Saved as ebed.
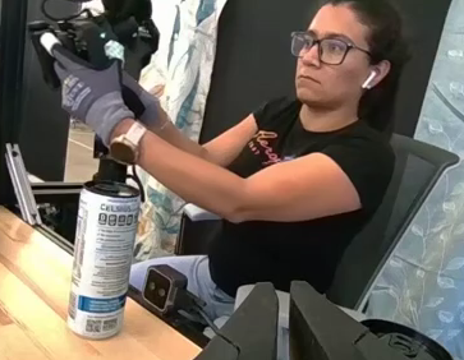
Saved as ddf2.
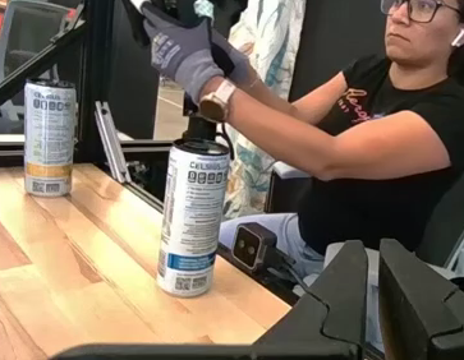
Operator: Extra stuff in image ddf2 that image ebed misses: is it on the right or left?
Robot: Left
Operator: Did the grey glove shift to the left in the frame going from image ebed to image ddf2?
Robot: No
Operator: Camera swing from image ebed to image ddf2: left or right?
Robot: Left
